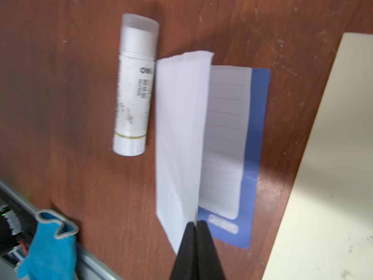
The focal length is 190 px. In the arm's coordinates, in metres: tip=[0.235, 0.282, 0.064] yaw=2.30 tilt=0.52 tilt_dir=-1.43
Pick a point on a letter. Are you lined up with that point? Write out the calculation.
Letter: at (227, 146)
Going straight down, the gripper lands at: (225, 180)
Gap right in the picture: about 0.000 m
Gap up in the picture: about 0.025 m
Picture right, in the arm's axes = (cos(yaw), sin(yaw)) = (cos(2.30), sin(2.30)) = (-0.666, 0.746)
Picture up, in the arm's axes = (-sin(yaw), cos(yaw)) = (-0.746, -0.666)
Move = gap right * picture right + gap up * picture up = 0.000 * (-0.666, 0.746) + 0.025 * (-0.746, -0.666) = (-0.019, -0.017) m
Goal = tip + move = (0.235, 0.282) + (-0.019, -0.017) = (0.216, 0.265) m
Distance to move = sqrt((-0.019)^2 + (-0.017)^2) = 0.025 m
Lined up (within 0.02 m)? 0.025 >= 0.02, so no
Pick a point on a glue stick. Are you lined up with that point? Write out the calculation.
Glue stick: at (135, 86)
Going straight down, the gripper lands at: (225, 180)
Gap right in the picture: about -0.064 m
Gap up in the picture: about 0.065 m
Picture right, in the arm's axes = (cos(yaw), sin(yaw)) = (cos(2.30), sin(2.30)) = (-0.666, 0.746)
Picture up, in the arm's axes = (-sin(yaw), cos(yaw)) = (-0.746, -0.666)
Move = gap right * picture right + gap up * picture up = -0.064 * (-0.666, 0.746) + 0.065 * (-0.746, -0.666) = (-0.006, -0.091) m
Goal = tip + move = (0.235, 0.282) + (-0.006, -0.091) = (0.229, 0.191) m
Distance to move = sqrt((-0.006)^2 + (-0.091)^2) = 0.091 m
Lined up (within 0.02 m)? 0.091 >= 0.02, so no
